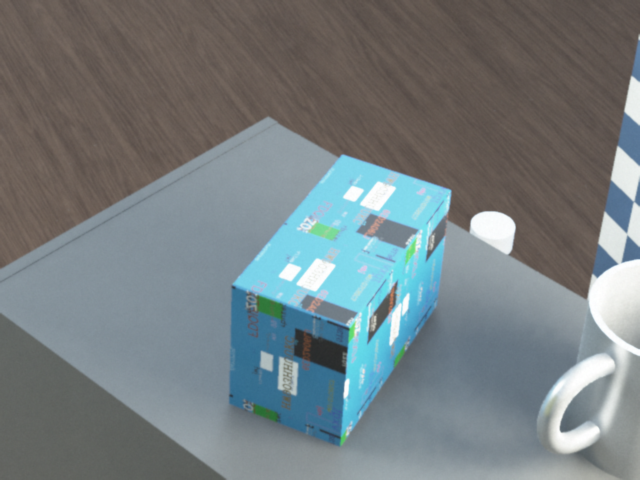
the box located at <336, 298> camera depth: 759 millimetres
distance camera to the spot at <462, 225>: 2509 millimetres
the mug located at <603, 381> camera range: 762 millimetres
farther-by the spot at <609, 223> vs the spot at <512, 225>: 422 millimetres
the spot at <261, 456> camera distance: 786 millimetres
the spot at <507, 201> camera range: 2561 millimetres
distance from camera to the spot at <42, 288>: 871 millimetres
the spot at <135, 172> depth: 2572 millimetres
